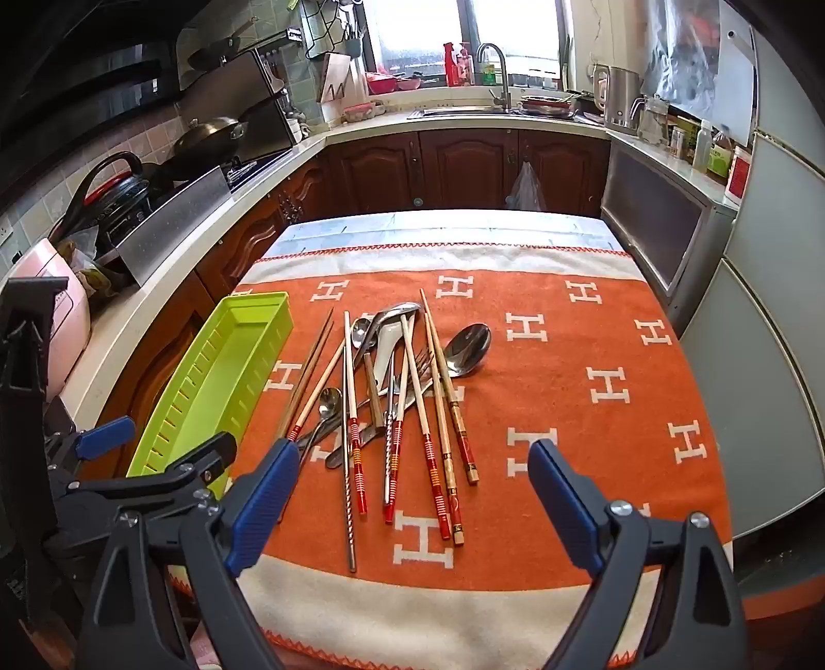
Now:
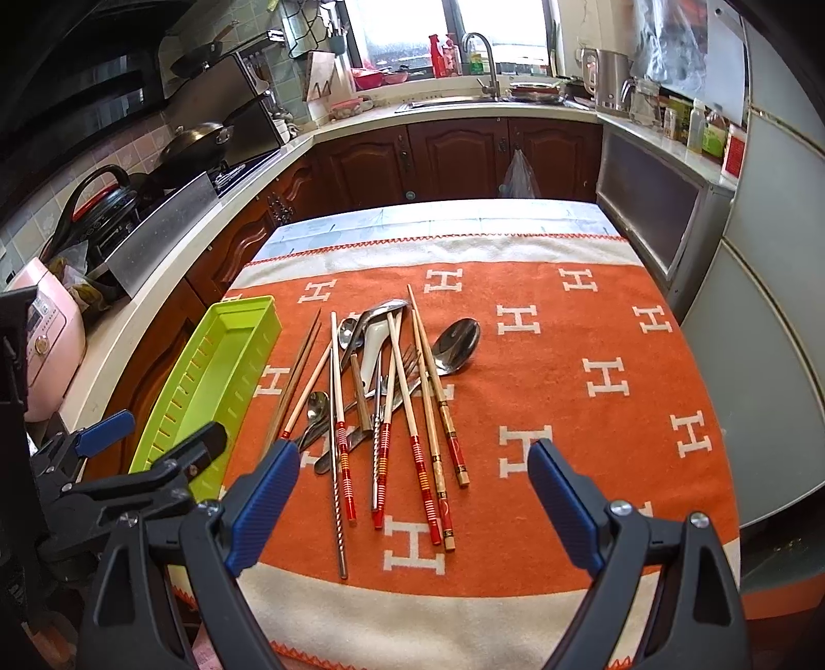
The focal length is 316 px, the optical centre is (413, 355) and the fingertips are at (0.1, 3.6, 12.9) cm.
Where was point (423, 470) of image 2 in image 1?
[434, 467]
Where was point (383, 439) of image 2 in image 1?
[395, 436]
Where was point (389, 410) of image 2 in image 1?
[401, 408]
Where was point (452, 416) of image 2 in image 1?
[462, 416]
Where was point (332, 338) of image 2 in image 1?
[345, 336]
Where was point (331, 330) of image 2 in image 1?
[344, 328]
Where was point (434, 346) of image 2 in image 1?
[446, 348]
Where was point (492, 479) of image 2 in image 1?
[500, 478]
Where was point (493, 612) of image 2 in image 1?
[499, 606]
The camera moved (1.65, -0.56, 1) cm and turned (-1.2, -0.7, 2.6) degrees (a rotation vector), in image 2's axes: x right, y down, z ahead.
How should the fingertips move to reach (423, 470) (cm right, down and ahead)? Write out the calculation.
In image 1: (434, 467)
Lens distortion: small
Without the rotation = (434, 467) rotated by (1.2, 0.7, -2.6) degrees = (443, 459)
Disparity in x = 443 − 423 = 20 px
Pixels from centre = 443 − 413 = 30 px
Depth = (focal length × move right − pixels from centre × move ahead) / disparity = (316 × 1.65 − 30 × 1) / 20 = (521.4 − 30) / 20 = 491.4 / 20 = 24.6 cm
Right of the camera ≈ 0.8 cm
Down from the camera ≈ 9.4 cm
From the fingertips = (right, down, depth) − fingertips = (0.8, 9.4, 24.6) − (0.1, 3.6, 12.9) = (0.7, 5.8, 11.7) cm
Between the fingers? no
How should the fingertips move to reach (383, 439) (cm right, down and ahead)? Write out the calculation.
In image 1: (395, 436)
Lens distortion: too large to triangulate
Estimated depth ≈ 25.8 cm
Right of the camera ≈ -2.5 cm
Down from the camera ≈ 7.1 cm
From the fingertips = (right, down, depth) − fingertips = (-2.5, 7.1, 25.8) − (0.1, 3.6, 12.9) = (-2.6, 3.5, 12.9) cm
Between the fingers? no
